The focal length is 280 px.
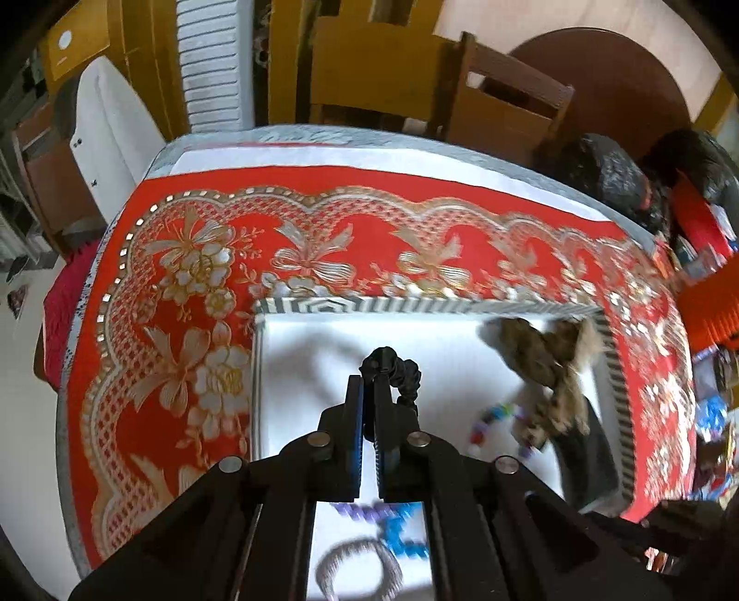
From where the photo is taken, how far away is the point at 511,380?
21.3 cm

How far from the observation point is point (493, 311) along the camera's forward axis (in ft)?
0.70

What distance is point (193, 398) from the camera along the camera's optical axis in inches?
6.52

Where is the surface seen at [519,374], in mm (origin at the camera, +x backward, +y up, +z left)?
(-217, -55, -129)

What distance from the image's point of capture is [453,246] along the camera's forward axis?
26.9 cm

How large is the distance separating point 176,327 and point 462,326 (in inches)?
9.02

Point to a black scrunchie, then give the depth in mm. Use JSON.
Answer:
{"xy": [407, 375], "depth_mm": 137}

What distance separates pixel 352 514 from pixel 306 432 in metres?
0.07

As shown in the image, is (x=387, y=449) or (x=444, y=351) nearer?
(x=387, y=449)

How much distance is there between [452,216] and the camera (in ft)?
0.95

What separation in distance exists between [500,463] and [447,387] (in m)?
0.14

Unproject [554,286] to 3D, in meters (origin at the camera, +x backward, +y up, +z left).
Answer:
(-0.277, 0.027, -0.211)

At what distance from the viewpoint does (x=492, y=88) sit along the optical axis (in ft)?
1.95

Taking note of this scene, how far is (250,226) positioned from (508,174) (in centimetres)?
37.4

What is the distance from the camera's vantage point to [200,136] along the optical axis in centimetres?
29.0

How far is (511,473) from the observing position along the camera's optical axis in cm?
6.2

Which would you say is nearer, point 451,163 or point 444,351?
point 444,351

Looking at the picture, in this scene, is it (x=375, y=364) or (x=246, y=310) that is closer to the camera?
(x=375, y=364)
